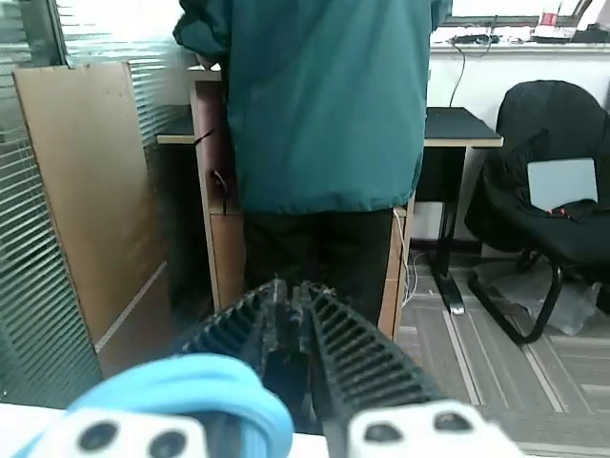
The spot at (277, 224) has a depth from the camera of 88.3 centimetres.
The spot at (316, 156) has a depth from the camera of 77.8 centimetres.
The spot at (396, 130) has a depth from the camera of 78.6 centimetres.
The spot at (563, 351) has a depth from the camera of 156.2 centimetres.
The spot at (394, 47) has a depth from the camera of 72.1 centimetres.
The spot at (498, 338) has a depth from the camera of 162.7 centimetres.
